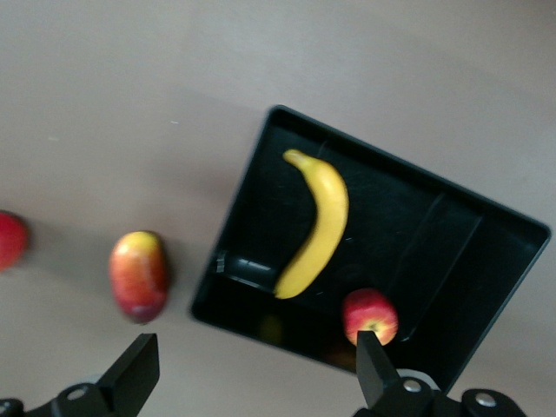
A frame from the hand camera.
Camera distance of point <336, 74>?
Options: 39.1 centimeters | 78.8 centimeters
39.1 centimeters
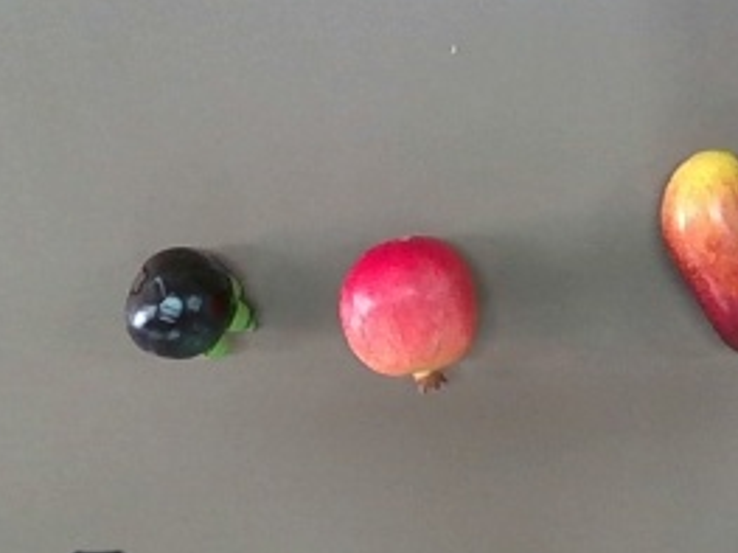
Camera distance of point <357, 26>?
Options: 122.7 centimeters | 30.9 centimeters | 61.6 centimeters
61.6 centimeters
